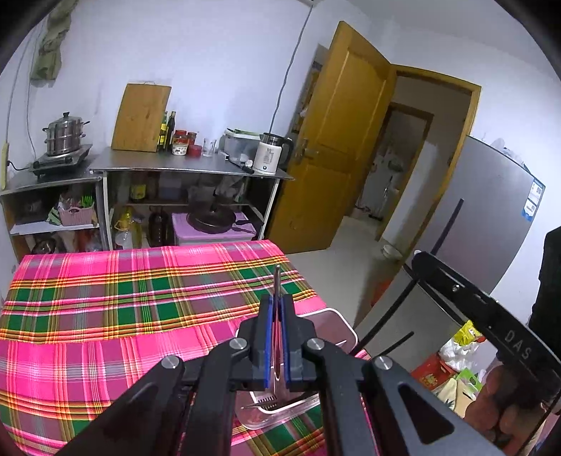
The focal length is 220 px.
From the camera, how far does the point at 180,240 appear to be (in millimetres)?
1191

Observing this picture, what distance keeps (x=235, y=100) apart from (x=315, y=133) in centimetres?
62.1

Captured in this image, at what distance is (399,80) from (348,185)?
2266 mm

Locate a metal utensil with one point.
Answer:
(276, 285)

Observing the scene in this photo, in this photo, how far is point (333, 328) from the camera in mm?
278

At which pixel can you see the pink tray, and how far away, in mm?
(346, 324), 263 mm

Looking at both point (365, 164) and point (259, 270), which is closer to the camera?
point (259, 270)

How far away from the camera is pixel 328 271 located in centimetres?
190.7

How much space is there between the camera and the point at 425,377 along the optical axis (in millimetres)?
850

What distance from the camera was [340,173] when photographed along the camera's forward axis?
5.759ft

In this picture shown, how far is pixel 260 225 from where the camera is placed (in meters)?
1.499

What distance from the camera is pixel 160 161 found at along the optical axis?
1035 millimetres

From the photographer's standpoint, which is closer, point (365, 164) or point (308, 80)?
point (308, 80)

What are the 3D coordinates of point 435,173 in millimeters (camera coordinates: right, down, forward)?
(1957, -731, 2208)

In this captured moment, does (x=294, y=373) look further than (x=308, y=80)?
No

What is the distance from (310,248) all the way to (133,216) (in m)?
1.581

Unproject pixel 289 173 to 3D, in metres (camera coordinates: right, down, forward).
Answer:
(0.062, -0.373, 1.473)

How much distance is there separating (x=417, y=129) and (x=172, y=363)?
3631 mm

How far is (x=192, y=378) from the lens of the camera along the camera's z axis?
5.8cm
